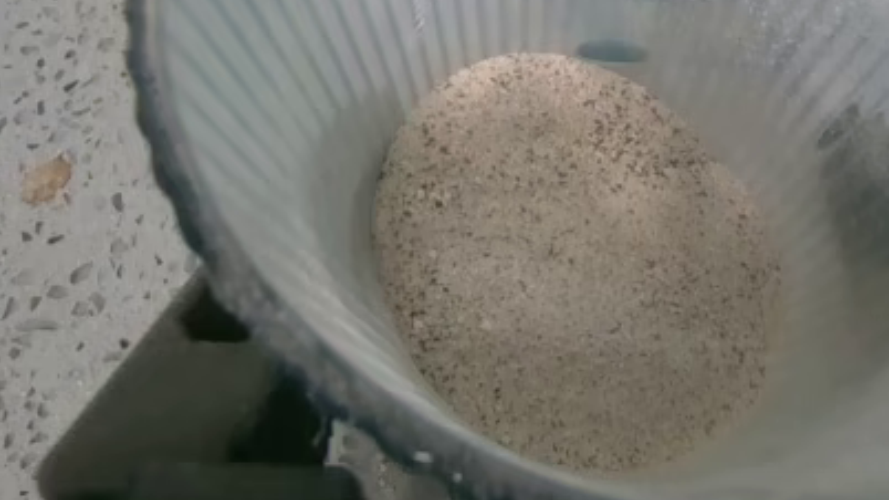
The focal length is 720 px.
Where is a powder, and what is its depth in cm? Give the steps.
Pixel: (580, 266)
Endpoints: (418, 105), (717, 427)
Apparent size = sqrt((717 - 418)^2 + (427 - 105)^2) = 439 px
Actual size ≈ 8.7 cm
Depth = focal length * actual size / apparent size = 720 * 8.7 / 439 = 14.3 cm
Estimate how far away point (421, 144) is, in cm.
14.8
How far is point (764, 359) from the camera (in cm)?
13.9
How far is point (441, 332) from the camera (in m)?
0.137
